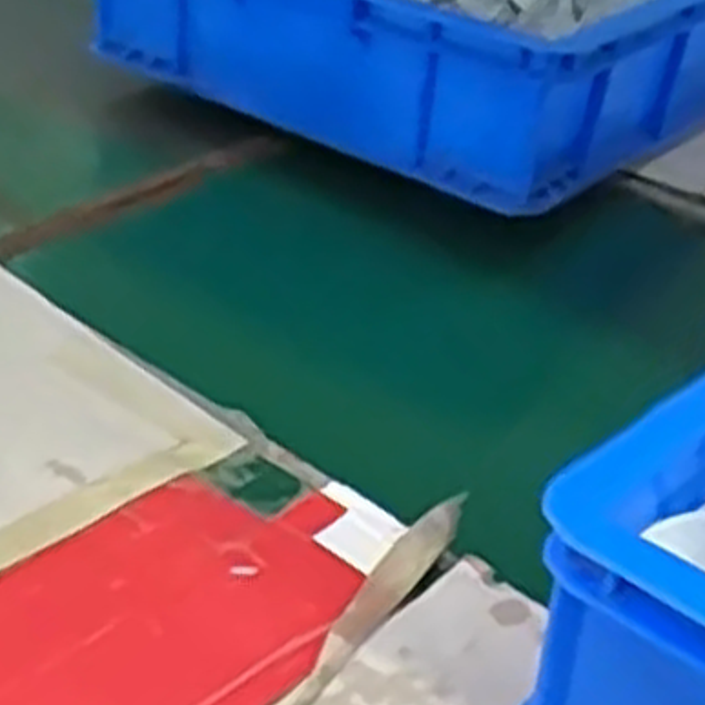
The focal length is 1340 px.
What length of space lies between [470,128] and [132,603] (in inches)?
17.18

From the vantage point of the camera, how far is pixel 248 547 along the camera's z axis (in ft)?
1.960

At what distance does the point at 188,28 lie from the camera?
968mm

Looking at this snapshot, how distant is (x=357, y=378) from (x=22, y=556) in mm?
413

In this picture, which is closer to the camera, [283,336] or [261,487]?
[261,487]

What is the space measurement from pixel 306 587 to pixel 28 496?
0.467 feet

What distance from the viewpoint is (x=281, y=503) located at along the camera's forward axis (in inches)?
24.60

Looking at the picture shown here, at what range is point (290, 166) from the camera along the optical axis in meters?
0.928

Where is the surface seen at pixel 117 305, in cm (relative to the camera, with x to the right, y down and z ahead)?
(-15.8, -3.2, 89.1)

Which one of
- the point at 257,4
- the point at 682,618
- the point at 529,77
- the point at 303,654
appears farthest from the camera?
the point at 257,4

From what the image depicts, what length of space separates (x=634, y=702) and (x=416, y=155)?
490 millimetres

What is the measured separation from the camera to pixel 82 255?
0.870m

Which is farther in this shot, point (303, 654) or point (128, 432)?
point (128, 432)

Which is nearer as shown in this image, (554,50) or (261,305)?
(554,50)

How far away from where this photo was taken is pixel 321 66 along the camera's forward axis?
91.9 centimetres

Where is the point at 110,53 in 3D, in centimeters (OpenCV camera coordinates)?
(-18.9, -23.4, 103.6)

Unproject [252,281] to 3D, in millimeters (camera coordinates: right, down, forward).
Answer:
(-70, -49, 928)

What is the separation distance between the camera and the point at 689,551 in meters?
0.486

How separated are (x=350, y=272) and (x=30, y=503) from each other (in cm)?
39.1

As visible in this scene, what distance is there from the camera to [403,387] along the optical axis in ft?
3.165

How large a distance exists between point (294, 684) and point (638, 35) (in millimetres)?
538

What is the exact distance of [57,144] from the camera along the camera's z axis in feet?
3.508

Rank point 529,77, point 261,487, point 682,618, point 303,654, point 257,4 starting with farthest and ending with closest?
point 257,4, point 529,77, point 261,487, point 303,654, point 682,618
